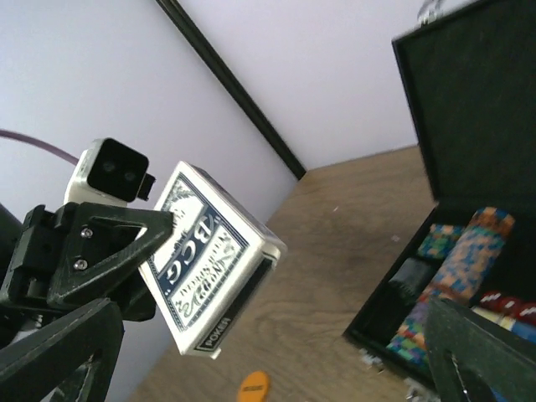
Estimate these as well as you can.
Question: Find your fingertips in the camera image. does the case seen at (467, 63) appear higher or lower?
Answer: In the camera image, the case seen at (467, 63) appears higher than the fingertips.

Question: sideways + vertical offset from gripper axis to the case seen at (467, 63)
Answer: Move the gripper 0.195 metres to the right and 0.059 metres up.

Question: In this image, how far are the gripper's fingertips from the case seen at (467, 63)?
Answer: I'd put it at 0.347 metres.

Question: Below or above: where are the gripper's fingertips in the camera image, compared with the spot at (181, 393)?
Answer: In the camera image, the gripper's fingertips are above the spot at (181, 393).

